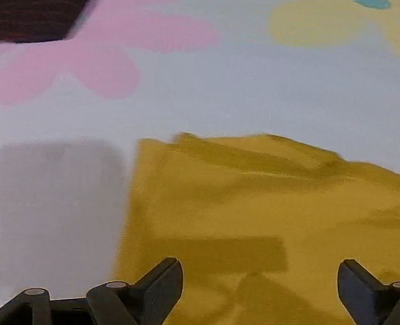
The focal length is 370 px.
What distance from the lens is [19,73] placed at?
1.019ft

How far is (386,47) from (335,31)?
2.10 inches

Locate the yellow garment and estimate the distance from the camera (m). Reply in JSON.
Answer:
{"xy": [315, 207], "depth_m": 0.225}

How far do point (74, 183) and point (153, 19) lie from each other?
7.25 inches

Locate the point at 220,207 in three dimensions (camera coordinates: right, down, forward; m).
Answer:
(0.012, 0.027, 0.226)

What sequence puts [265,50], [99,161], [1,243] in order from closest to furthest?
[1,243], [99,161], [265,50]

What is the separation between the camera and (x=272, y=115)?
273 millimetres

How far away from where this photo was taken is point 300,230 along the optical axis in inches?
8.50

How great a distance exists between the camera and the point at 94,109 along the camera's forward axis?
0.280 metres

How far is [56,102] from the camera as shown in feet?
0.940

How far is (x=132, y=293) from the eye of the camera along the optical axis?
11.4cm

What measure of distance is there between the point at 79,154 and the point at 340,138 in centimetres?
19.0

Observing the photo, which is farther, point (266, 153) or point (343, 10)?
point (343, 10)

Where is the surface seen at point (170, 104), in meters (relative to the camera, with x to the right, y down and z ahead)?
(-0.023, -0.044, 0.280)

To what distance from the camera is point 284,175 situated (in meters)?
0.239

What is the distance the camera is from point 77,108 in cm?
28.1

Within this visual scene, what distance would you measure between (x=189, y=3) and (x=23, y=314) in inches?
13.35

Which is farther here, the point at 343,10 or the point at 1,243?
the point at 343,10
